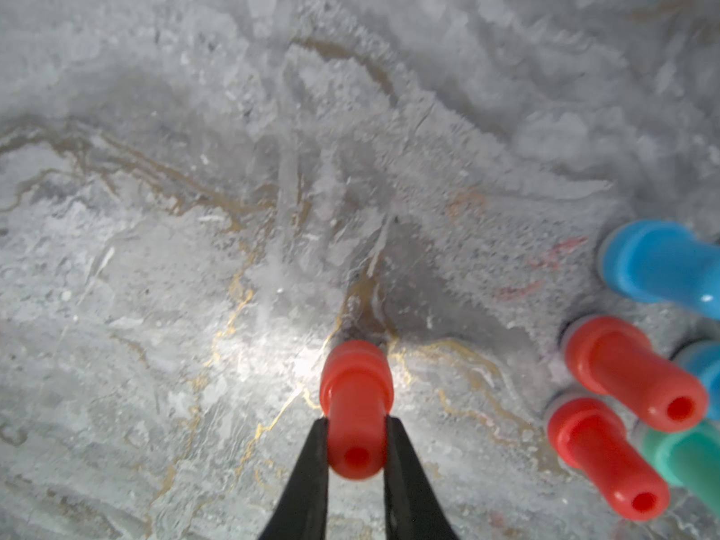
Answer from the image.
Operator: which is deeper the surface at (153, 422) or the surface at (404, 202)
[A] the surface at (404, 202)
[B] the surface at (153, 422)
Robot: B
Operator: which is deeper the surface at (306, 512) or the surface at (164, 407)
[A] the surface at (164, 407)
[B] the surface at (306, 512)
Robot: A
Operator: How far off is the surface at (306, 512) from the surface at (30, 55)?
[A] 27.6 inches
[B] 13.2 inches
[C] 6.4 inches
[D] 3.1 inches
Robot: C
Operator: Based on this photo, what's the distance between the surface at (496, 34) and the surface at (153, 422)?
[A] 3.4 inches
[B] 7.7 inches
[C] 5.1 inches
Robot: B
Operator: depth of the surface at (632, 266)
[A] 6.8 inches
[B] 3.8 inches
Robot: B
Operator: Guess how far the surface at (30, 55) is from the lens.
[A] 2.1 inches
[B] 1.1 inches
[C] 4.1 inches
Robot: C
